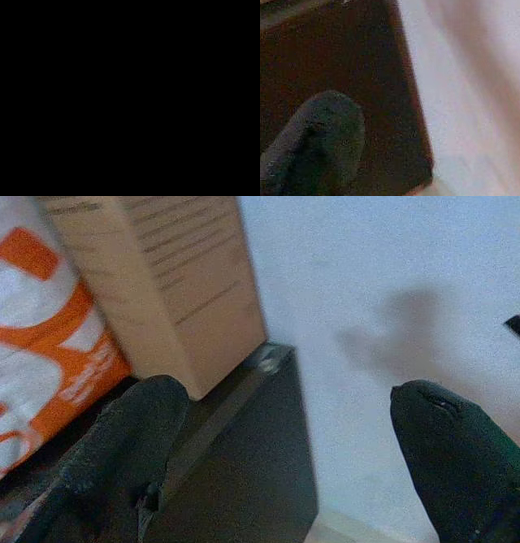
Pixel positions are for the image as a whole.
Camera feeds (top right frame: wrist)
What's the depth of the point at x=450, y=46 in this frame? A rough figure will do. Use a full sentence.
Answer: The picture puts the point at x=450, y=46 at a depth of 50 cm.
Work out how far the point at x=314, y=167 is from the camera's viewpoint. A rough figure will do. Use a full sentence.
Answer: The point at x=314, y=167 appears at a camera distance of 7 cm.
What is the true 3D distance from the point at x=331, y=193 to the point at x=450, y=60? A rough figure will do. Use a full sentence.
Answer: Measured in 3D, the distance from the point at x=331, y=193 to the point at x=450, y=60 is 46 cm.
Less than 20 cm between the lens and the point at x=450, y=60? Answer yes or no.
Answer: no
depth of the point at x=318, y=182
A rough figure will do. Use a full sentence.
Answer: Looking through the camera, the point at x=318, y=182 is about 7 cm away.
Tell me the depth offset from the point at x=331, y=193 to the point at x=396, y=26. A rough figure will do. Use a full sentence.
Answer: Relative to the camera, the point at x=396, y=26 is deeper than the point at x=331, y=193 by 56 cm.
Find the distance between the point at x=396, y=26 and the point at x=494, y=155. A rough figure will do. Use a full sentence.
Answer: distance from the point at x=396, y=26 to the point at x=494, y=155 is roughly 26 cm
